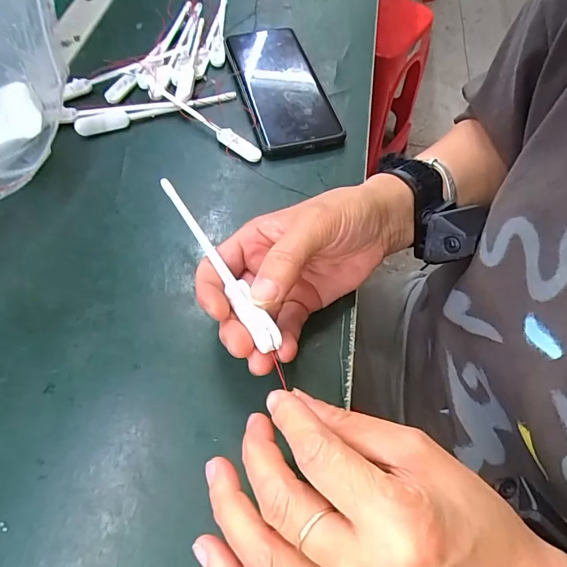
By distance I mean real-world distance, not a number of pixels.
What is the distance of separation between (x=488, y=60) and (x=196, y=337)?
210.6cm

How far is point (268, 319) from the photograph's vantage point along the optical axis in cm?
21.0

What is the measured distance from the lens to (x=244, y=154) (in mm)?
343

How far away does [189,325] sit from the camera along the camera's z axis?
272mm

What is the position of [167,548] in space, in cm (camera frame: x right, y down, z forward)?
(-6.2, 14.1, 21.3)

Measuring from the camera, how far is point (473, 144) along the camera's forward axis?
0.325m

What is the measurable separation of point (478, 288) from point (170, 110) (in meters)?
0.297

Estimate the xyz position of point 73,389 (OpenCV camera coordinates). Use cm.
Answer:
(-13.0, 6.6, 24.9)

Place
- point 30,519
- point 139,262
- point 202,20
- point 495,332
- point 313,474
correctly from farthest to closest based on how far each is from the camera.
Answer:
1. point 202,20
2. point 139,262
3. point 495,332
4. point 30,519
5. point 313,474

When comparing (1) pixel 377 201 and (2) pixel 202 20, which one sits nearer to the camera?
(1) pixel 377 201

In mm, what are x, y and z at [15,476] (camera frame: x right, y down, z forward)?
(-150, 108, 225)

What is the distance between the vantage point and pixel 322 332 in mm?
273

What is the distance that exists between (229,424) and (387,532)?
0.126m

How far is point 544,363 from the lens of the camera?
0.749ft

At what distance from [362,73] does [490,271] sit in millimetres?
261

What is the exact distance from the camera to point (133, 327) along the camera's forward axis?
27.0cm

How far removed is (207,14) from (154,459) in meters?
0.444

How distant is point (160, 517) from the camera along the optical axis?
219 mm

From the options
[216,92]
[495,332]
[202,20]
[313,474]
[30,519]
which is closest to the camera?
[313,474]

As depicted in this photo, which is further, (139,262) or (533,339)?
(139,262)

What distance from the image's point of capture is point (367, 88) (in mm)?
399

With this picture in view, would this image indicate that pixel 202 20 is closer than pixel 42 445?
No

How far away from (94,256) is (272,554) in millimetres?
231
